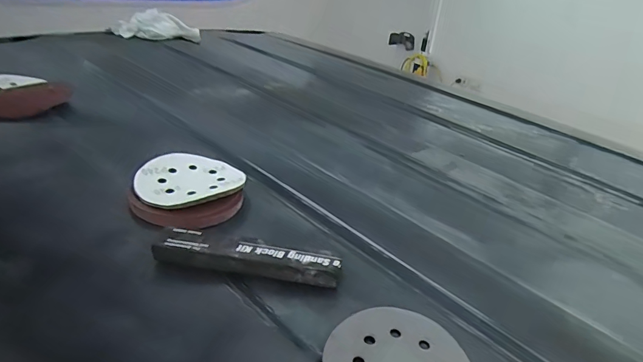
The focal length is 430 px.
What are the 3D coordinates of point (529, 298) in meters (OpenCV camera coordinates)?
(0.202, 0.114, 0.401)

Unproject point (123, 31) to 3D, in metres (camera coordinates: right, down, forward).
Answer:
(-0.525, -0.395, 1.180)

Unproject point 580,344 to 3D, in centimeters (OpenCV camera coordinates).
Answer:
(22.5, 14.3, 35.8)

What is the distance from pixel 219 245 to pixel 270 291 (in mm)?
66

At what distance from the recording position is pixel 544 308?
1.288ft

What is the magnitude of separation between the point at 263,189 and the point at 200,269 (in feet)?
0.49

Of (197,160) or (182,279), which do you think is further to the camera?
(197,160)

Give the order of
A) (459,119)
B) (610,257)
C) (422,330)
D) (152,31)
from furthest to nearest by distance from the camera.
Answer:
(152,31) → (459,119) → (610,257) → (422,330)

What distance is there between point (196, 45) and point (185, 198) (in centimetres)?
85.9

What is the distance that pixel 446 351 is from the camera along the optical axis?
34.4 centimetres

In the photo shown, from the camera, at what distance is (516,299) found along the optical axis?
0.40 metres

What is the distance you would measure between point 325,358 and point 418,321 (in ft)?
0.31

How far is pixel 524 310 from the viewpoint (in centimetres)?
38.7

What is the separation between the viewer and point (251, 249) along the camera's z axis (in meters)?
0.41

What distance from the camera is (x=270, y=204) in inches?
19.79

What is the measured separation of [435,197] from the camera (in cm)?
55.9

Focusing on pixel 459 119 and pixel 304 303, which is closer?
pixel 304 303

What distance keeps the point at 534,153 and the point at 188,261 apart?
628mm

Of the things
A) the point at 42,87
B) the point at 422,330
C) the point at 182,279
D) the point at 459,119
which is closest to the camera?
the point at 422,330

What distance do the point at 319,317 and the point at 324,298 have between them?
0.073 feet

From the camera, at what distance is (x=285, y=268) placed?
15.49 inches

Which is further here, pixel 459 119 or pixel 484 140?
pixel 459 119

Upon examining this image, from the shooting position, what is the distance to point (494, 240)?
476 mm
